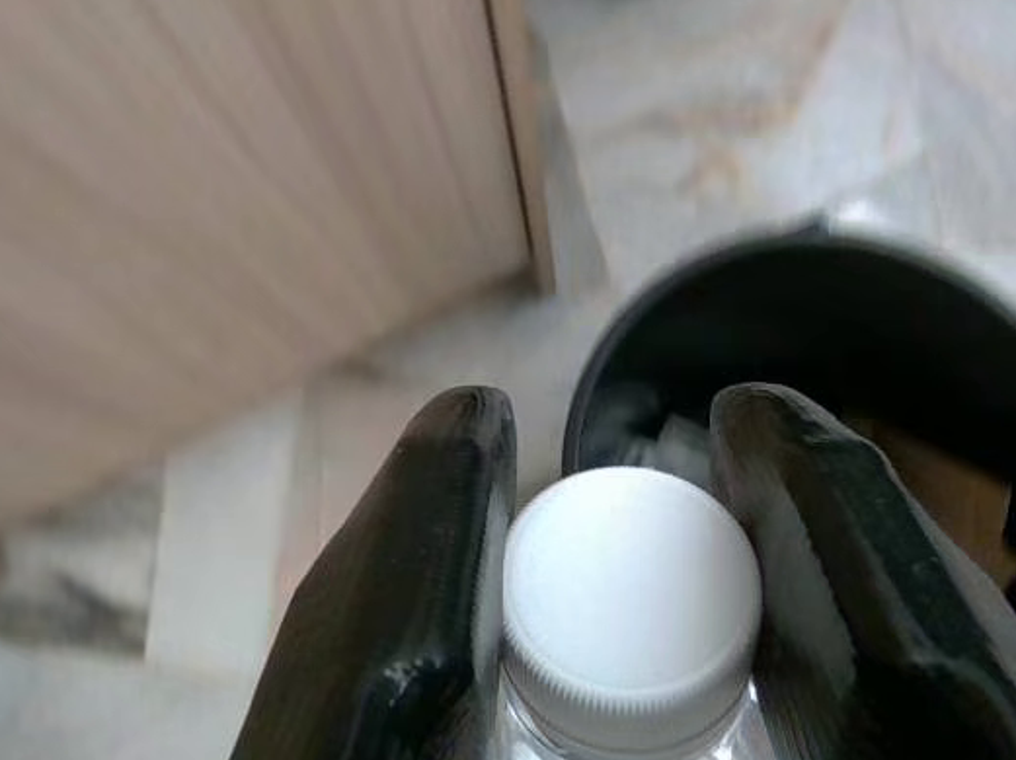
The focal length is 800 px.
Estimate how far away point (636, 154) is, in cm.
79.6
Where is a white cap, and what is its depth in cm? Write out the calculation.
Pixel: (632, 575)
Edge pixels: (631, 468), (631, 759)
Size in the image = 759 - 468 = 291 px
Real size ~ 2.9 cm
Distance = focal length * real size / size in the image = 800 * 2.9 / 291 = 8.0 cm
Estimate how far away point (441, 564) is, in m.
0.063
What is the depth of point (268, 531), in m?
0.691
